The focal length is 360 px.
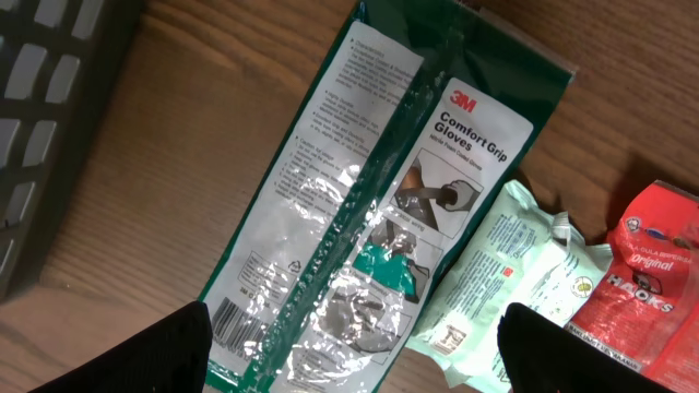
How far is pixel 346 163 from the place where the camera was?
21.9cm

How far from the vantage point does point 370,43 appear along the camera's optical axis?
0.216 m

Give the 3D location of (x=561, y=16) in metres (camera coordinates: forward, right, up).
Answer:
(0.218, 0.130, 0.112)

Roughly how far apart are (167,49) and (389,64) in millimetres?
144

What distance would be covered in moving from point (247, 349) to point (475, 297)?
153 mm

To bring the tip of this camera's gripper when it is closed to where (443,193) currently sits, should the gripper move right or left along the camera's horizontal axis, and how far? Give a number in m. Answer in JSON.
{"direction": "right", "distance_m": 0.056}

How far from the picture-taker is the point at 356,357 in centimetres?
23.3

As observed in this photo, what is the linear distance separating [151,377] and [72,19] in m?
0.185

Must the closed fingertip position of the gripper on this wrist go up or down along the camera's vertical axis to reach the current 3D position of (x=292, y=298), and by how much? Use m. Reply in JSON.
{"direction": "down", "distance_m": 0.032}

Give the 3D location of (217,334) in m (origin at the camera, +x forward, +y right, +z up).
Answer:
(0.237, -0.090, -0.093)

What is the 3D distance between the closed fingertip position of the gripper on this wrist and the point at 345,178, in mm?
133

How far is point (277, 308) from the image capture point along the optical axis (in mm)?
232

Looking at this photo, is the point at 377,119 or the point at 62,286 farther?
the point at 62,286

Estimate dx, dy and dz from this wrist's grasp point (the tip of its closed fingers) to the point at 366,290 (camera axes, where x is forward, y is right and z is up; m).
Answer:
(0.131, 0.010, -0.026)

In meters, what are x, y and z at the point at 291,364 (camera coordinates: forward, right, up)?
(0.236, -0.041, -0.112)

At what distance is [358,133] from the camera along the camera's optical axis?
8.52 inches

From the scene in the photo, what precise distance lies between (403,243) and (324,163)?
7.0cm

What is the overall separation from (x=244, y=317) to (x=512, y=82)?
227 mm

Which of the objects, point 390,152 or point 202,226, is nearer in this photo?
point 390,152

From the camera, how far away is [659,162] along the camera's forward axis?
226 millimetres

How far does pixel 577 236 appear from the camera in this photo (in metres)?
0.221

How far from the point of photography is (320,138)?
0.220 metres

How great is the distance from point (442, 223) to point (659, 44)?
17.4 cm

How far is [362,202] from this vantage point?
8.65 inches

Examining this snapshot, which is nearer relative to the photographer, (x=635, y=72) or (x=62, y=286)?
(x=635, y=72)
